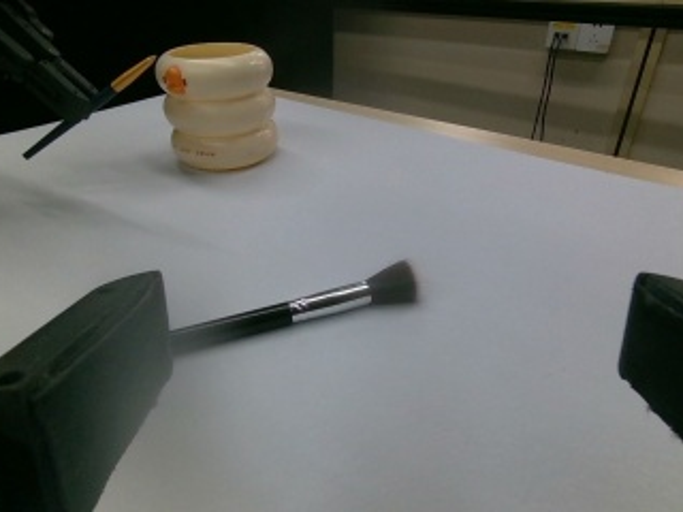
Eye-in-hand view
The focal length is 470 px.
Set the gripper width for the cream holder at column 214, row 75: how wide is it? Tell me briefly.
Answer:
Probably around 9.5 cm.
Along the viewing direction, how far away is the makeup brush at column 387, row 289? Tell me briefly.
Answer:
26.3 cm from the camera.
